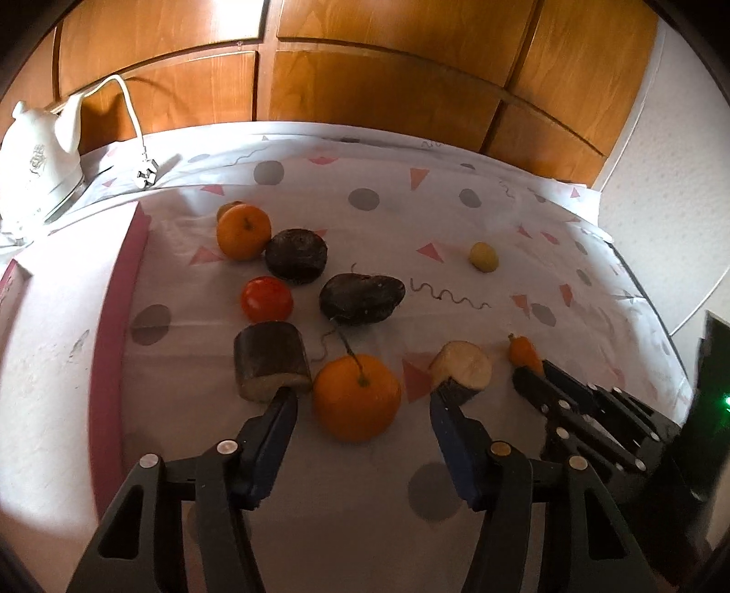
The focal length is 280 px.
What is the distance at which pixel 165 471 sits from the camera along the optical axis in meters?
0.061

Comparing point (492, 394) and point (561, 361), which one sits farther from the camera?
point (561, 361)

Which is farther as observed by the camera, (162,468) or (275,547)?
(275,547)

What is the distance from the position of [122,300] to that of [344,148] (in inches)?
12.56

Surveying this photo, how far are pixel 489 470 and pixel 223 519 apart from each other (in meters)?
0.071

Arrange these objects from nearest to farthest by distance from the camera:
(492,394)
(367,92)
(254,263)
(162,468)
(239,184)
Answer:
1. (162,468)
2. (492,394)
3. (254,263)
4. (239,184)
5. (367,92)

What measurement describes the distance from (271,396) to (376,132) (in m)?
0.401

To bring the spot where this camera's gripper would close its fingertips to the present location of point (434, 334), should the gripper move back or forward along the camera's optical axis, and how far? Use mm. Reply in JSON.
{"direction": "forward", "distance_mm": 52}

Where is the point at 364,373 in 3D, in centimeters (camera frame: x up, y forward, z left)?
(-2.4, 11.7, -0.1)

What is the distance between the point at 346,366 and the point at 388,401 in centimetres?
2.4

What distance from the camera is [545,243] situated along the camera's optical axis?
319 millimetres

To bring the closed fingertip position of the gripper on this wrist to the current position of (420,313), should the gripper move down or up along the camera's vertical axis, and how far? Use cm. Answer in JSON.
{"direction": "up", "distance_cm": 3.8}

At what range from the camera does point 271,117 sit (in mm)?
322

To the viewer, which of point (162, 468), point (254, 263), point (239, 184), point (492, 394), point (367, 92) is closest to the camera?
point (162, 468)

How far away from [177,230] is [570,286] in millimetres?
416

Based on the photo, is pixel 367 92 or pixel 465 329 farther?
pixel 367 92

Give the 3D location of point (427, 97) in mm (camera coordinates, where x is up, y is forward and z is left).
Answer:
(344, 330, -101)

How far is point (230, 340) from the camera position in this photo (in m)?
0.146

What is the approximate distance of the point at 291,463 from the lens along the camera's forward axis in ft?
0.377

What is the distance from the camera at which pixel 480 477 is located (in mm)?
63

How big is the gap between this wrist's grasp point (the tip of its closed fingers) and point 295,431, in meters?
0.038

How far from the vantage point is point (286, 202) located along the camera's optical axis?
240 millimetres

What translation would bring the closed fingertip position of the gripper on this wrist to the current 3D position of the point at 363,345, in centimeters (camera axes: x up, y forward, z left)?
(1.8, 3.5, -0.1)

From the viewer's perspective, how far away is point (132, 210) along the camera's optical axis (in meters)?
0.150

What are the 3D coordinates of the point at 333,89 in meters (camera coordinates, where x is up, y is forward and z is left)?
(0.330, 0.304, 0.042)

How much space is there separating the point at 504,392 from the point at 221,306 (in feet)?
0.623

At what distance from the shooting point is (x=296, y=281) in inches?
7.05
